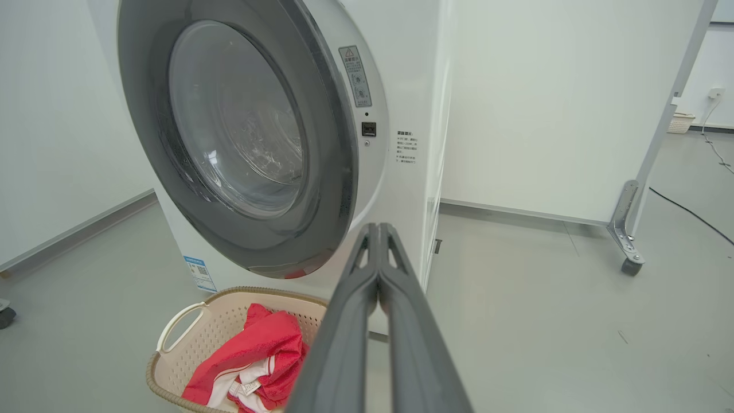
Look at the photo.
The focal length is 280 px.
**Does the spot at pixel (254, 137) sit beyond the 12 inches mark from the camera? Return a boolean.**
true

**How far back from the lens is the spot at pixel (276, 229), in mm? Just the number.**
472

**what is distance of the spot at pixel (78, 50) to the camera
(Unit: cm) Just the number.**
84.8

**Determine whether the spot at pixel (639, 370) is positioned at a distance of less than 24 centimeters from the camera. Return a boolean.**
false

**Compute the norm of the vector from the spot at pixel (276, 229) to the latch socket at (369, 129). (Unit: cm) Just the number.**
22.3

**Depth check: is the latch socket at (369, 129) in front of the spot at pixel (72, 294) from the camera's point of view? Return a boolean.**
true

